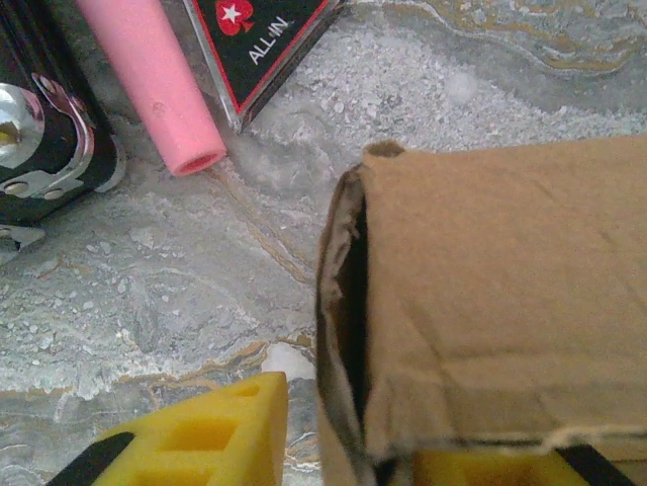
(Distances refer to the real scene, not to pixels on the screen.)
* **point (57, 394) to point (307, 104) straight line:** 15.2 cm
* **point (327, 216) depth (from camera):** 15.3 cm
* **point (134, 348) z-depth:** 15.5 cm
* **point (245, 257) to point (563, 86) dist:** 13.9 cm
